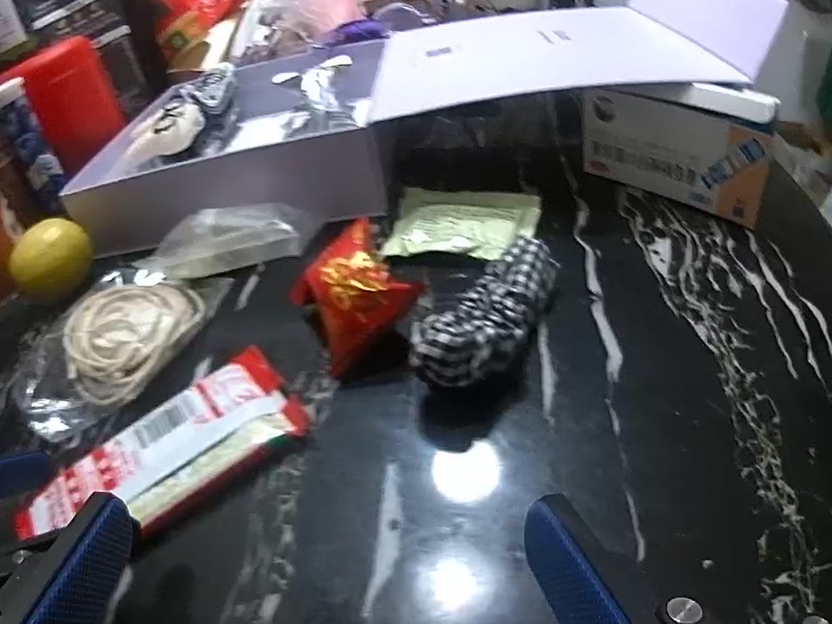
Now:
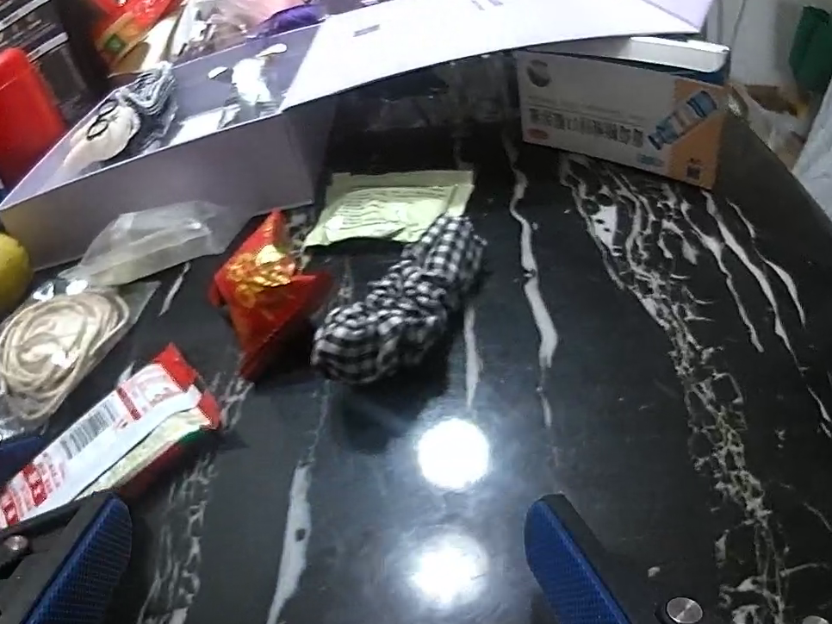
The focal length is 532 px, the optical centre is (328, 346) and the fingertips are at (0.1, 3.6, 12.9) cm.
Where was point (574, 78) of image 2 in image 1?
[635, 116]
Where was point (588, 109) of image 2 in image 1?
[647, 146]
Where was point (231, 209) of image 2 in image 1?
[307, 213]
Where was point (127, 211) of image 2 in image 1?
[208, 207]
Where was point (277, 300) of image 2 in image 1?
[373, 304]
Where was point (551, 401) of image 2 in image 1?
[618, 412]
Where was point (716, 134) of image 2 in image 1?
[761, 179]
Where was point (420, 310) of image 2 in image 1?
[508, 323]
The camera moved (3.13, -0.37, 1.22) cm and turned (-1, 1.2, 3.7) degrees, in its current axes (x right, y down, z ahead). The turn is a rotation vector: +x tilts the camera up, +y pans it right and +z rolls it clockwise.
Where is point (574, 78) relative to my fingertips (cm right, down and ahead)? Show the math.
Match in image 1: (635, 116)
Lens distortion: too large to triangulate
Estimated depth ≈ 23.2 cm
Right of the camera ≈ 12.9 cm
Down from the camera ≈ -14.1 cm
From the fingertips = (right, down, depth) - fingertips = (12.9, -14.1, 23.2) - (0.1, 3.6, 12.9) = (12.8, -17.7, 10.3) cm
Is that point where the fingertips would close? no
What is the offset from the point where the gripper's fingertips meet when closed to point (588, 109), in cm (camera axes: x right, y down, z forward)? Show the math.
Match in image 1: (647, 146)
Lens distortion: too large to triangulate
Estimated depth ≈ 23.9 cm
Right of the camera ≈ 13.9 cm
Down from the camera ≈ -12.6 cm
From the fingertips = (right, down, depth) - fingertips = (13.9, -12.6, 23.9) - (0.1, 3.6, 12.9) = (13.8, -16.2, 11.0) cm
Is that point where the fingertips would close? no
